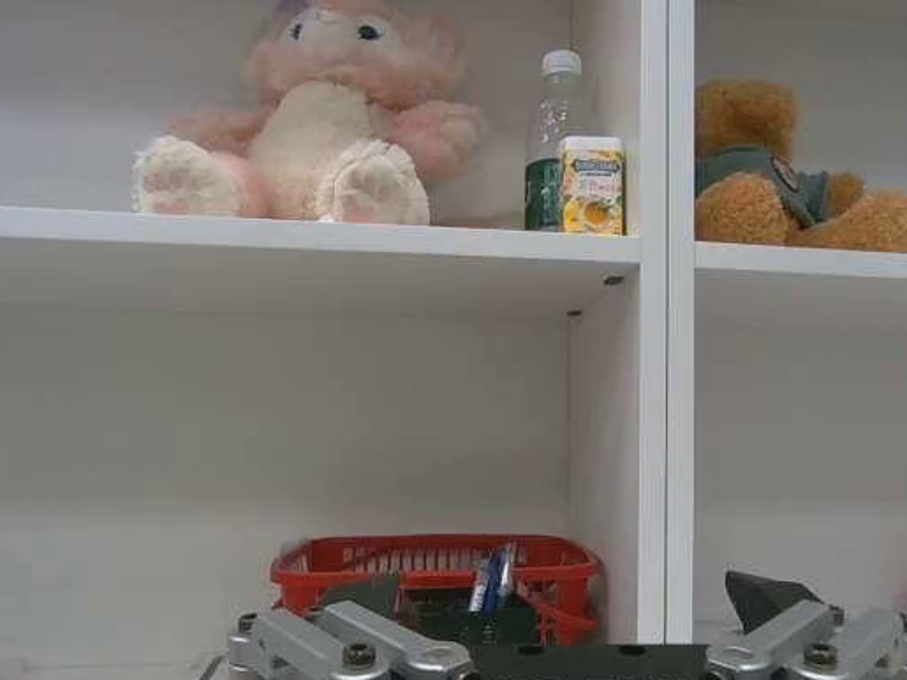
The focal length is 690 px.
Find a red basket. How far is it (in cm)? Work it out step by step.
Location: (557, 569)
Edge pixels: (276, 558), (587, 594)
Size in the image = sqrt((587 - 276)^2 + (594 - 558)^2) = 313 px
True size: about 24.3 cm
Depth = focal length * true size / size in the image = 690 * 24.3 / 313 = 53.6 cm
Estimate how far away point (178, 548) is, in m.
0.633
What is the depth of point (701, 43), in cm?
71.1
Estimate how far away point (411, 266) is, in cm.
46.6
